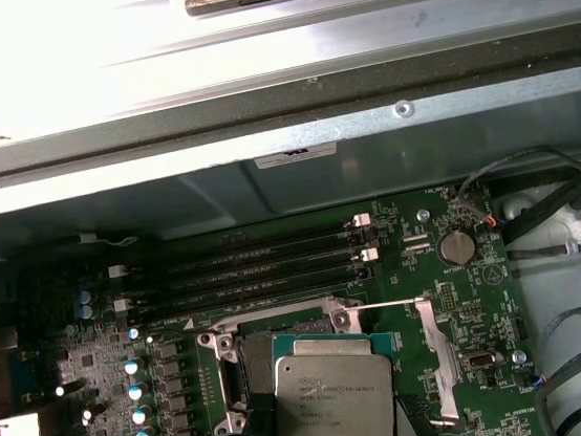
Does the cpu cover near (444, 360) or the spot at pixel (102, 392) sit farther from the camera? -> The spot at pixel (102, 392).
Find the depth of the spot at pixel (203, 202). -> 19.3cm.
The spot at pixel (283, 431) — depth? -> 13.9cm.
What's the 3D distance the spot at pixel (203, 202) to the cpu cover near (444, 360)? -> 13.3cm.
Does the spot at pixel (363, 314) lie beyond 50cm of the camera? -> No.
